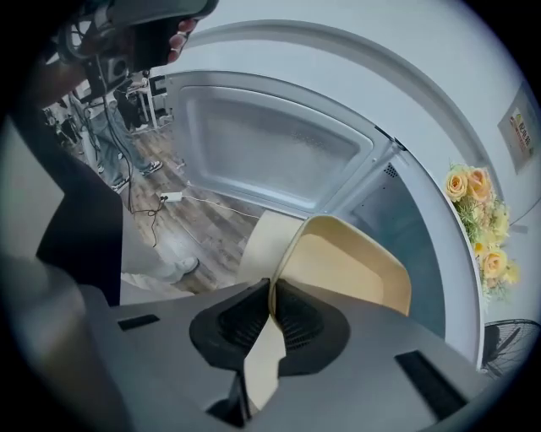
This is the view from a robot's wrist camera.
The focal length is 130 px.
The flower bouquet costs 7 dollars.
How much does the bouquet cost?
The bouquet costs 7 dollars.
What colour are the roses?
Yellow and peach
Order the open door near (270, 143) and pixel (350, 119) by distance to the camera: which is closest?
pixel (350, 119)
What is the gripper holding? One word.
Container
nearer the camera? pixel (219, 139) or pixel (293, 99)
pixel (293, 99)
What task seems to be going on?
Moving a container at an open appliance
